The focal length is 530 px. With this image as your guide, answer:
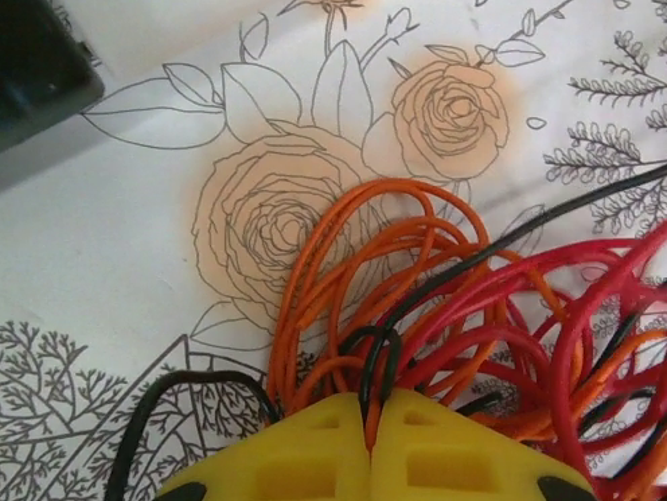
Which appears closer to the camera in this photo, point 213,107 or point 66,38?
point 66,38

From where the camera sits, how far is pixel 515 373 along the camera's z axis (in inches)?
4.22

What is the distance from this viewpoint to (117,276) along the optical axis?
0.100m

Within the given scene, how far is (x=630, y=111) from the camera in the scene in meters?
0.118

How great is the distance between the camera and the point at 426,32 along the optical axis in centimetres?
11.0

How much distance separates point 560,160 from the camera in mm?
116

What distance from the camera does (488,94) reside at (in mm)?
112

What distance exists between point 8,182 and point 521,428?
108mm

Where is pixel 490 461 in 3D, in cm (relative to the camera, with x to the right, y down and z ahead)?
(2.1, 2.8, 7.0)

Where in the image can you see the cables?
[463, 310]

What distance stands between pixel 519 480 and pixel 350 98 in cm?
7.6

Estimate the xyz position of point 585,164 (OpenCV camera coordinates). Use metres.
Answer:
(0.058, -0.020, 0.117)

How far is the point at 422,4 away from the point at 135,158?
0.067 meters

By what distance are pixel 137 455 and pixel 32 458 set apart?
1.8cm

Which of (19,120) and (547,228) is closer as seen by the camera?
(19,120)

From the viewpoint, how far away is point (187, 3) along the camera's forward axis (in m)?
0.064

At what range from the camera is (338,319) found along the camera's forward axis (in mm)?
106
